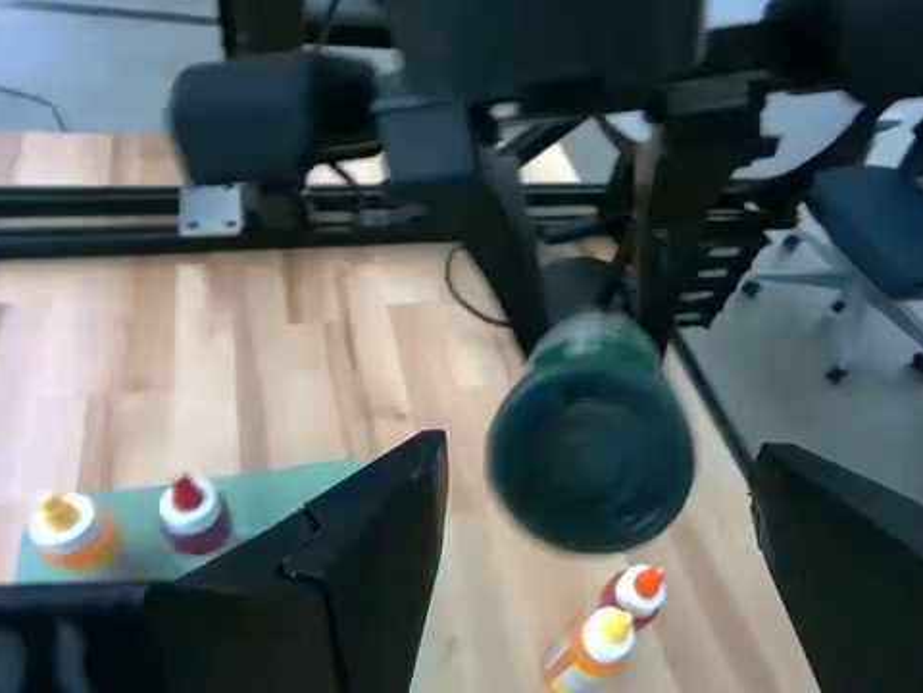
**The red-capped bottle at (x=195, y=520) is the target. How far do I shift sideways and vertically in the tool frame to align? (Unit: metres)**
Shift 0.205 m to the left and 0.146 m down.

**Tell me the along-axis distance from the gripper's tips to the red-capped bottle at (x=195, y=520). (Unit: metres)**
That'd be 0.189 m.

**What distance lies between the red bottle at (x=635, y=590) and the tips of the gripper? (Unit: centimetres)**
28.9 cm in a straight line.

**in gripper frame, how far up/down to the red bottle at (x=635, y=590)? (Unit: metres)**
The TCP, moving up or down in the gripper's frame to center on the red bottle at (x=635, y=590), needs to go 0.203 m down.

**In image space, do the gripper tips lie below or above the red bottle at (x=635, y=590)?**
In the frame, the gripper tips are above the red bottle at (x=635, y=590).

